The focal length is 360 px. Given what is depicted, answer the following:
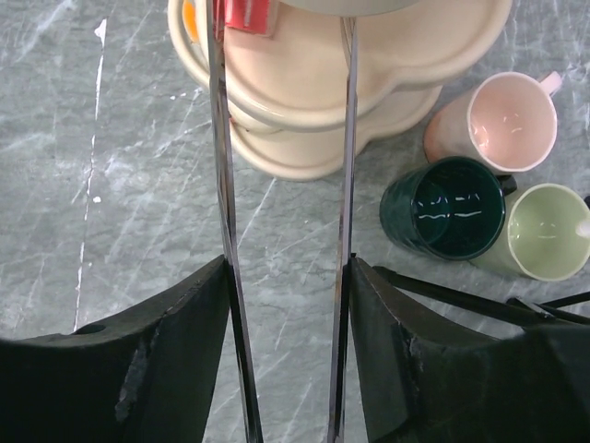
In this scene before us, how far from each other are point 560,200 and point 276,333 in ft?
0.97

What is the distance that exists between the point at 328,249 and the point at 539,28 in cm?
36.0

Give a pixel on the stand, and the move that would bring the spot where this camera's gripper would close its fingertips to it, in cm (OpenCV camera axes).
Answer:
(370,65), offset (5.1, -12.0, 9.0)

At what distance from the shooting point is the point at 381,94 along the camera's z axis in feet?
0.77

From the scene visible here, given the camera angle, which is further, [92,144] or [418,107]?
[418,107]

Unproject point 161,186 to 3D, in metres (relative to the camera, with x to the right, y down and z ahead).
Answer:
(-0.136, -0.032, 0.351)

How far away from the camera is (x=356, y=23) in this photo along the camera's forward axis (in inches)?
8.93

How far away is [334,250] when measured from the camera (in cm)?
37.6

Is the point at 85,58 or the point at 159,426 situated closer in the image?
the point at 159,426

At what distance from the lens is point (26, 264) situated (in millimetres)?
331

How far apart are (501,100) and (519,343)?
35.5 centimetres

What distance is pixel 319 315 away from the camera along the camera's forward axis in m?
0.37

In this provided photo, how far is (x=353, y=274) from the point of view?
129 millimetres

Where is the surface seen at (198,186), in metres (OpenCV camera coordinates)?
(-0.101, -0.032, 0.356)

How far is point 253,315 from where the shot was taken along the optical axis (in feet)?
1.19

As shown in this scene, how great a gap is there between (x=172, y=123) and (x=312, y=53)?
176 mm

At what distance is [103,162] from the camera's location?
0.34 meters

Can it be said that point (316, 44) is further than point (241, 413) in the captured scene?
No
